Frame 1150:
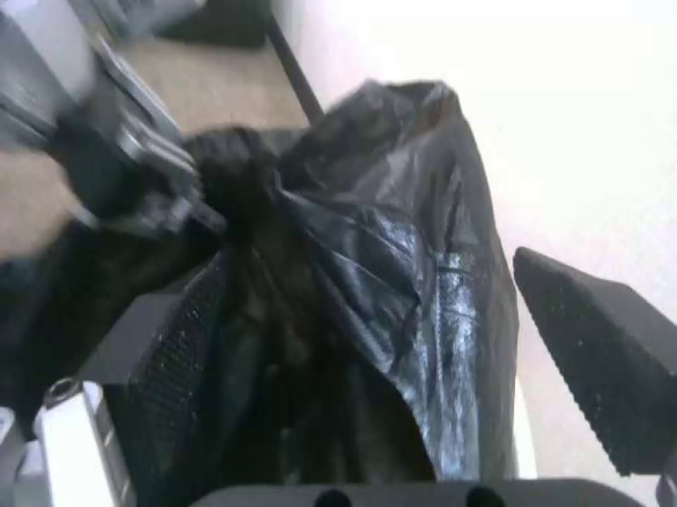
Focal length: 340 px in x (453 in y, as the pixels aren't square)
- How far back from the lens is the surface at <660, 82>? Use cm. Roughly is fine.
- 32 centimetres.
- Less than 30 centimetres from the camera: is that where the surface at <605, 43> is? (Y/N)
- N.
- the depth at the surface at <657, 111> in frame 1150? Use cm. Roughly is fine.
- 33 centimetres.
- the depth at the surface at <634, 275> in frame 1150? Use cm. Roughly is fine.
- 37 centimetres.
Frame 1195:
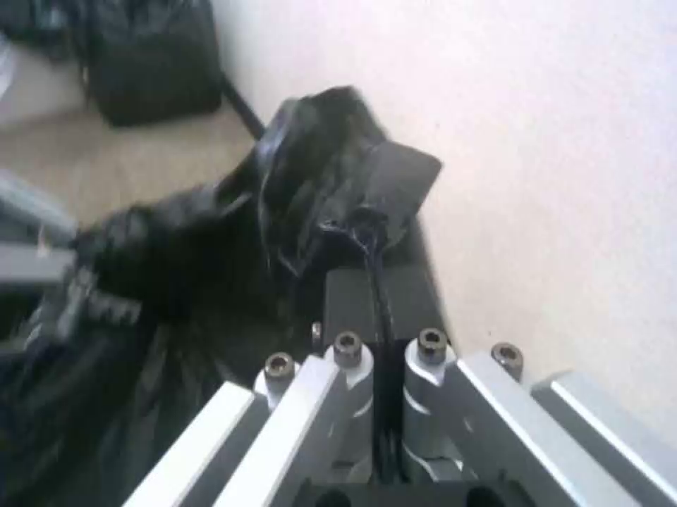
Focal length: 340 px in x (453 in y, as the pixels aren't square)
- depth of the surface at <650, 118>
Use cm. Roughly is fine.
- 30 centimetres.
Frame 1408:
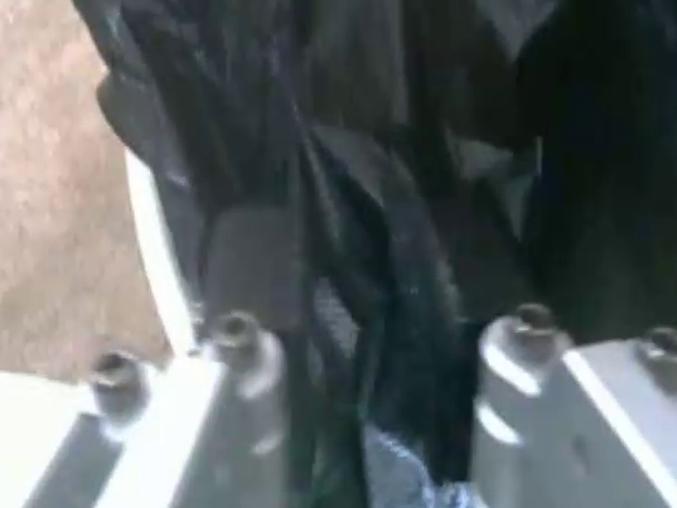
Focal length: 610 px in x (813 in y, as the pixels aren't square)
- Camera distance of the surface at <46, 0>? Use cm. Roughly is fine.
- 82 centimetres.
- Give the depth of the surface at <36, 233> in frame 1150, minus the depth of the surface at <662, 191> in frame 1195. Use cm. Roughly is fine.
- 23 centimetres.
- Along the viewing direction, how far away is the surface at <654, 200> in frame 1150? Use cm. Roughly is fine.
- 34 centimetres.
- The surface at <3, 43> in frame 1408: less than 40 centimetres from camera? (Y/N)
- N.
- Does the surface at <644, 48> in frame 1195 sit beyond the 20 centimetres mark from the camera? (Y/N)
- Y.
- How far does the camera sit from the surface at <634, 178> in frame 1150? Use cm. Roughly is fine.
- 35 centimetres.
